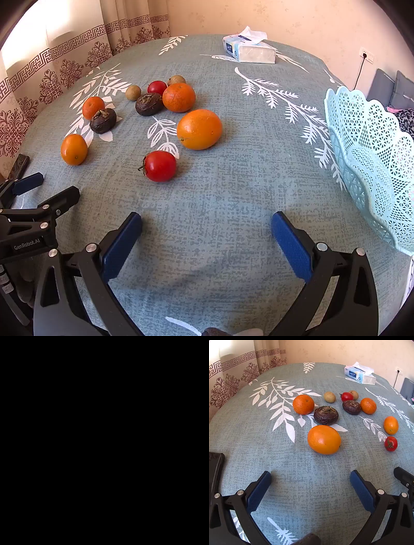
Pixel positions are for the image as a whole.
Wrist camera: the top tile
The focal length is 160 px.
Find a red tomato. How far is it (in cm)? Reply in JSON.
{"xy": [159, 166], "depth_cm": 11.8}
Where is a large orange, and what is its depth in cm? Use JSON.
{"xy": [199, 128], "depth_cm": 13.0}
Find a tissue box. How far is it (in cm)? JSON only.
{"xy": [250, 50], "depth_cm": 25.8}
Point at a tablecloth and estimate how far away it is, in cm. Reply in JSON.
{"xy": [207, 180], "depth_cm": 12.8}
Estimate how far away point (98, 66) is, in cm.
37.0
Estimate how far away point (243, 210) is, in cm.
11.2
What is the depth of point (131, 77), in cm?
27.5
